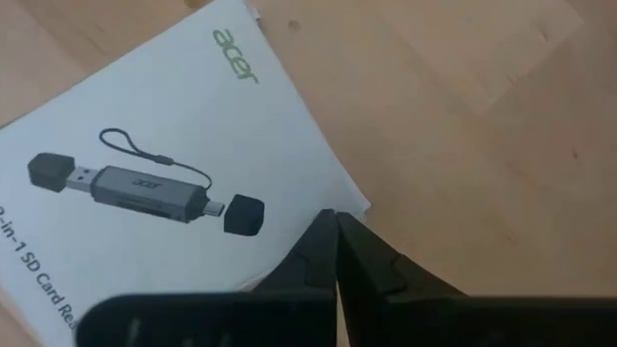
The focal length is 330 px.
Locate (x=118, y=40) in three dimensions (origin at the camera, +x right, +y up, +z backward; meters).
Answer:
(-0.072, 0.050, -0.123)

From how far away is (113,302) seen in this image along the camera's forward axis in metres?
0.04

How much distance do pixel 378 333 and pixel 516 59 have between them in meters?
0.10

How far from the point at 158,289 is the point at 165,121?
59mm

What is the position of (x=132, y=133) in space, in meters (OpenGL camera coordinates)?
(-0.060, 0.014, -0.111)

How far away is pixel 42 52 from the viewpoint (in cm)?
12.7

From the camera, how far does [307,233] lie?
0.268 feet

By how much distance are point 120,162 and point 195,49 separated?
0.05 metres

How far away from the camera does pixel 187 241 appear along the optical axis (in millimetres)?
112

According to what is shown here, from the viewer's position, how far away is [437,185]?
0.11 meters

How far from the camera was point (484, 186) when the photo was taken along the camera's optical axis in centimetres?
11.2

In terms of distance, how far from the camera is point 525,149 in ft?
0.36

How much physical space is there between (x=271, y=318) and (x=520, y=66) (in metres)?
0.12

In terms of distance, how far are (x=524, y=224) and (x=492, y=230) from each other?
0.01 m

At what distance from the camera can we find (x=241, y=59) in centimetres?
10.7

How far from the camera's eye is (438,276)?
0.12 metres

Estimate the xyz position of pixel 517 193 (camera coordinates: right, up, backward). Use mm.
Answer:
(72, -7, -111)

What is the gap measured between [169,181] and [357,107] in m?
0.07
